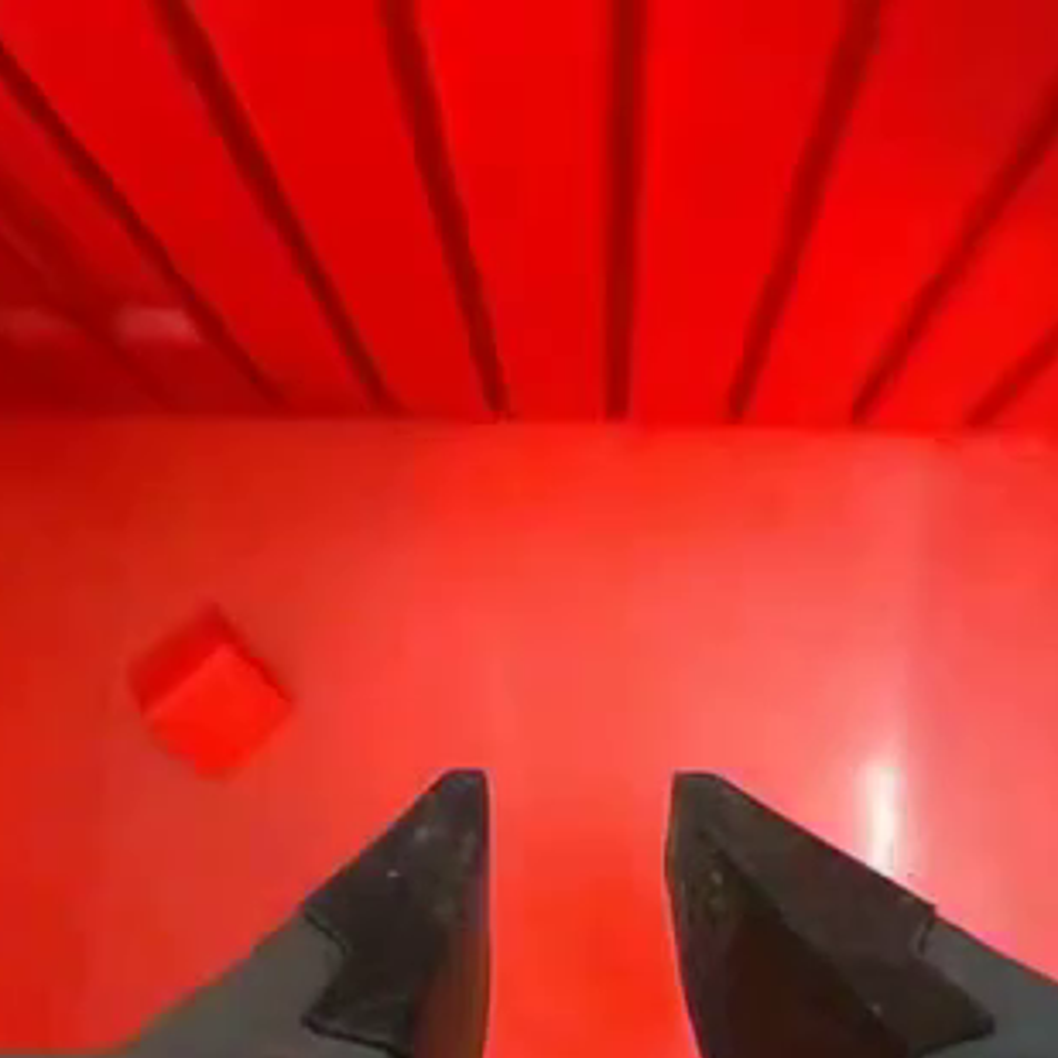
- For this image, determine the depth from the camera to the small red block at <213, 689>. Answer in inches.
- ~12 inches.
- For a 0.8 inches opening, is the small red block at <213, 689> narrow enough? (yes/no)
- No.
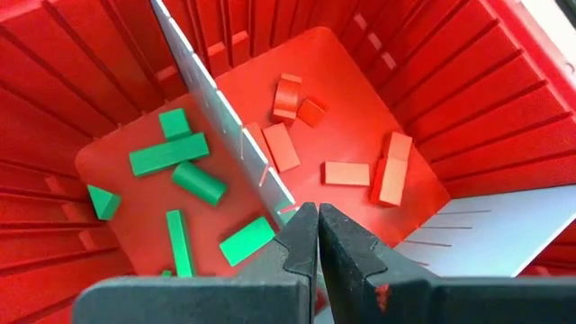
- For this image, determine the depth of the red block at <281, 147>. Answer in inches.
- ~15 inches.
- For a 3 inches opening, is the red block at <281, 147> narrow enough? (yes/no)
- Yes.
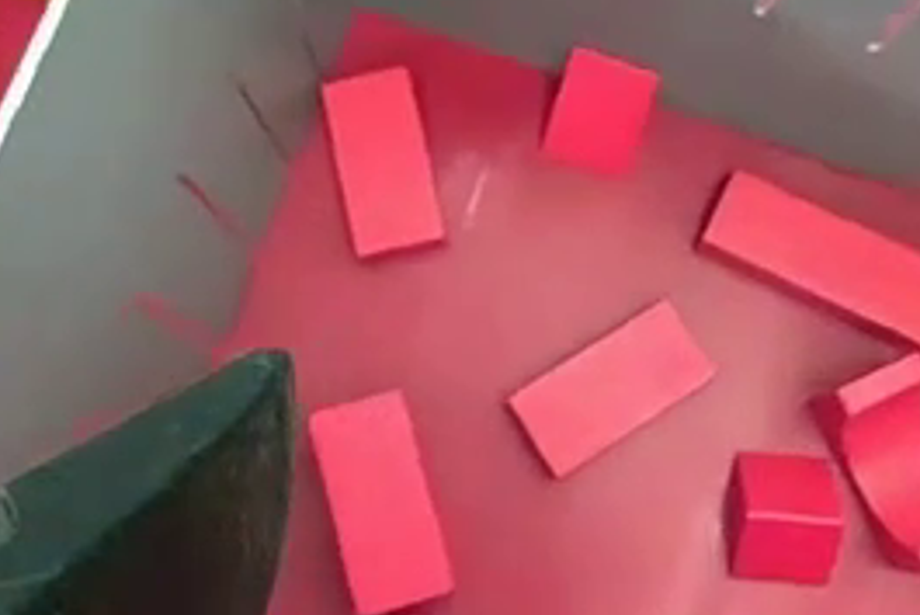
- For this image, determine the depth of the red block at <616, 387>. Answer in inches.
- ~14 inches.
